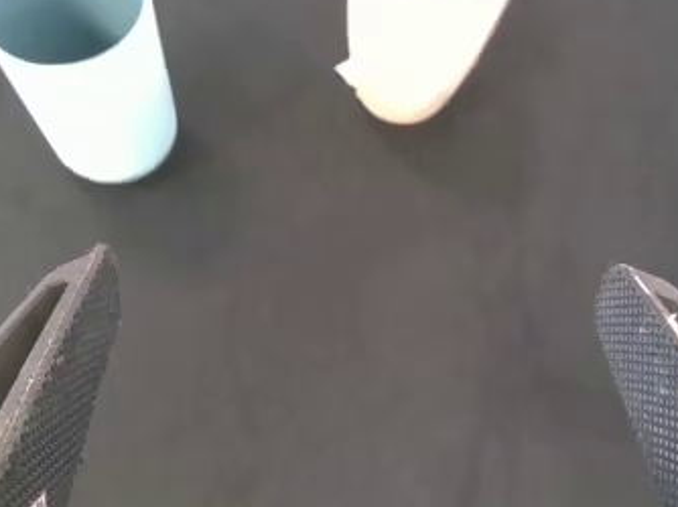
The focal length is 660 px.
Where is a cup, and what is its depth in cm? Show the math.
Pixel: (65, 23)
Edges: (20, 100), (153, 14)
Apparent span = √((153 − 20)² + (100 − 14)²) = 158 px
Actual span ≈ 6.8 cm
Distance from the camera = focal length × actual span ÷ apparent span = 660 × 6.8 ÷ 158 = 28.4 cm
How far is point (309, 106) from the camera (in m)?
0.373
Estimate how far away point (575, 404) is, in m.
0.323
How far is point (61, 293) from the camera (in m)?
0.115
